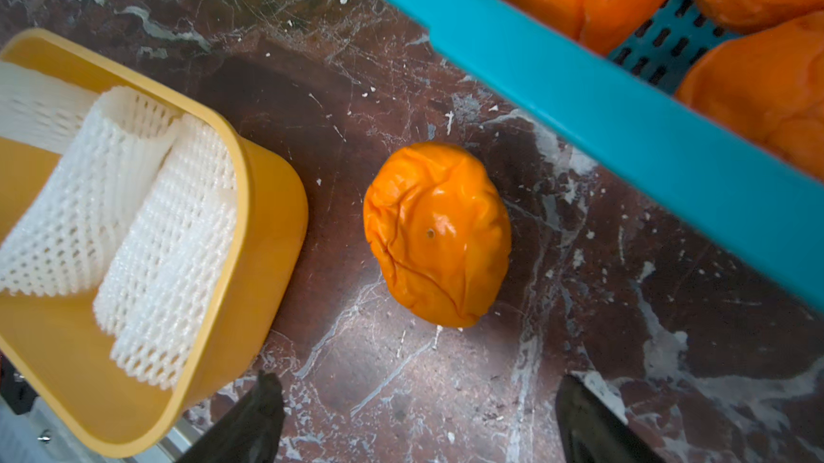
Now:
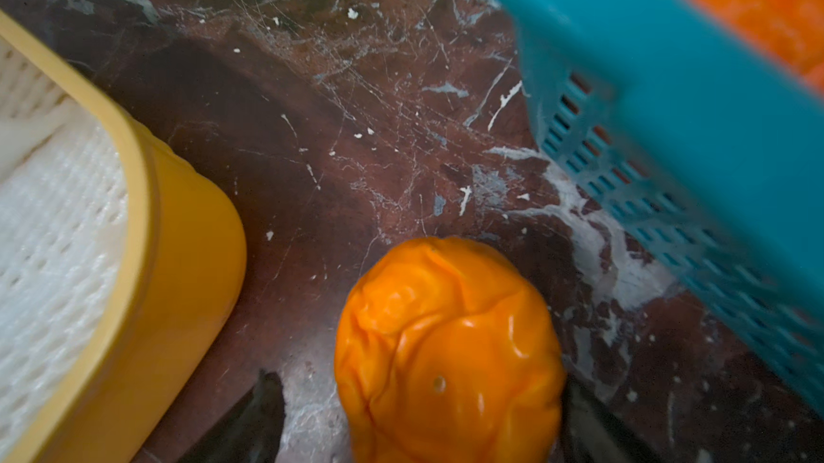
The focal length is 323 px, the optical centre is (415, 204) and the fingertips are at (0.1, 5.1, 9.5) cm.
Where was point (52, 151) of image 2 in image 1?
[176, 155]
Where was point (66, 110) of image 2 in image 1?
[175, 127]
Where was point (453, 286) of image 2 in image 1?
[423, 167]
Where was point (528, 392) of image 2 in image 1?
[478, 219]
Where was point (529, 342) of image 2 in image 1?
[473, 189]
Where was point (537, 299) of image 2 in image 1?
[479, 166]
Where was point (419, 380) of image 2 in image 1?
[417, 233]
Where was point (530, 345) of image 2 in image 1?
[473, 190]
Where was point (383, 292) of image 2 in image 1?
[383, 182]
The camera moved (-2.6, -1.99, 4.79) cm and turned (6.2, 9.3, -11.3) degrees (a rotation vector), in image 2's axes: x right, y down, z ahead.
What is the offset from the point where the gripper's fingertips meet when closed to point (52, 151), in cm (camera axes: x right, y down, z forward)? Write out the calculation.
In image 1: (176, 155)
Lens distortion: small
Without the rotation = (176, 155) rotated by (-6.2, -9.3, 11.3) degrees = (103, 129)
Shift in x = 103 - 52 = 51 px
Pixels from centre = 103 - 415 = -312 px
Depth = (focal length * move right - pixels from centre * move ahead) / shift = (323 * (-2.6) - (-312) * 4.79) / 51 = (-839.8 - (-1494.48)) / 51 = 654.68 / 51 = 12.8 cm
Right of the camera = (x - centre x) * depth / focal length = (52 - 415) * 12.8 / 323 = -14.4 cm
Down from the camera = (y - centre y) * depth / focal length = (151 - 204) * 12.8 / 323 = -2.1 cm
Offset = (right, down, depth) - fingertips = (-14.4, -2.1, 12.8) - (0.1, 5.1, 9.5) = (-14.5, -7.2, 3.3) cm
Between the fingers? no
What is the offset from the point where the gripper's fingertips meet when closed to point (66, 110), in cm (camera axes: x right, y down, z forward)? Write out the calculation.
In image 1: (175, 127)
Lens distortion: small
Without the rotation = (175, 127) rotated by (-6.2, -9.3, 11.3) degrees = (111, 99)
Shift in x = 111 - 66 = 45 px
Pixels from centre = 111 - 415 = -304 px
Depth = (focal length * move right - pixels from centre * move ahead) / shift = (323 * (-2.6) - (-304) * 4.79) / 45 = (-839.8 - (-1456.16)) / 45 = 616.36 / 45 = 13.7 cm
Right of the camera ~ -14.9 cm
Down from the camera ~ -3.8 cm
Offset = (right, down, depth) - fingertips = (-14.9, -3.8, 13.7) - (0.1, 5.1, 9.5) = (-15.0, -8.9, 4.2) cm
Between the fingers? no
